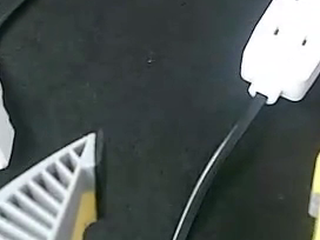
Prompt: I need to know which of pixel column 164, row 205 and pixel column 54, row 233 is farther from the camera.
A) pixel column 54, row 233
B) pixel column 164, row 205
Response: B

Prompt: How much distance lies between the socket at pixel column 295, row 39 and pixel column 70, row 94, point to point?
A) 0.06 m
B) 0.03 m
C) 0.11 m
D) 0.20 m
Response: C

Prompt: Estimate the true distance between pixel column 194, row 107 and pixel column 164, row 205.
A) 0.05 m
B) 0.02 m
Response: A

